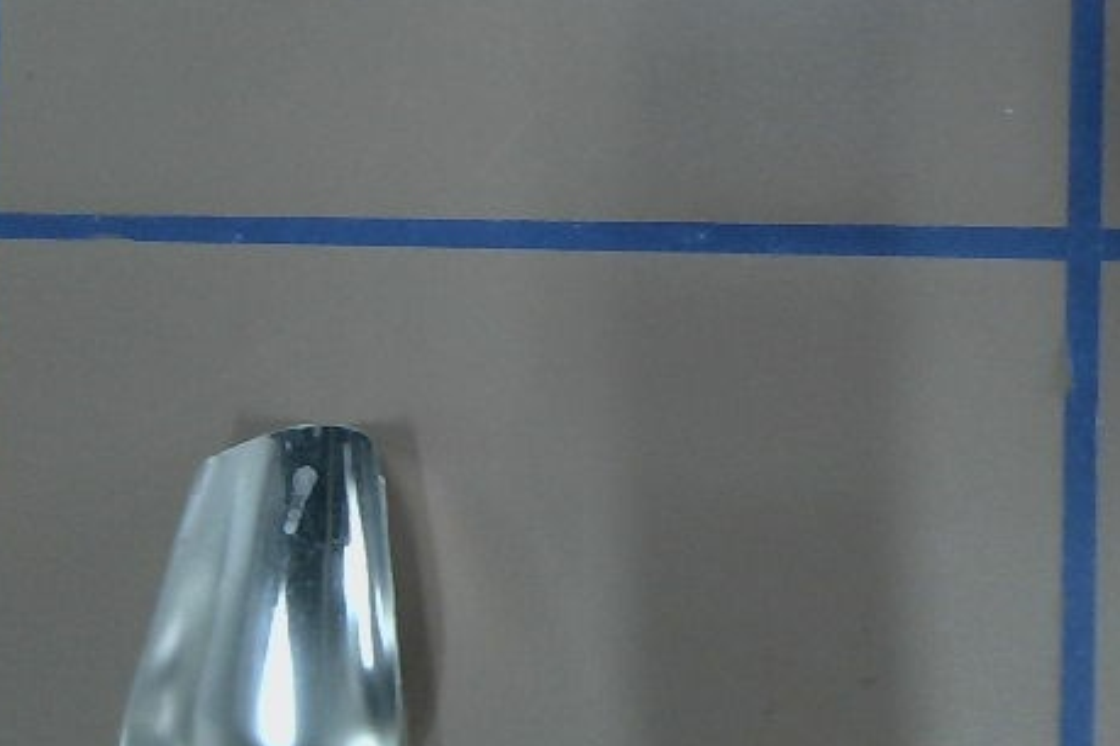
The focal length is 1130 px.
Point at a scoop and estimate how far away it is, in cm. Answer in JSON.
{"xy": [267, 700], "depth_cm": 36.6}
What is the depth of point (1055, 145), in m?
0.350
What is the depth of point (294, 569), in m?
0.375
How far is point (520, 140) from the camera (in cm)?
38.6
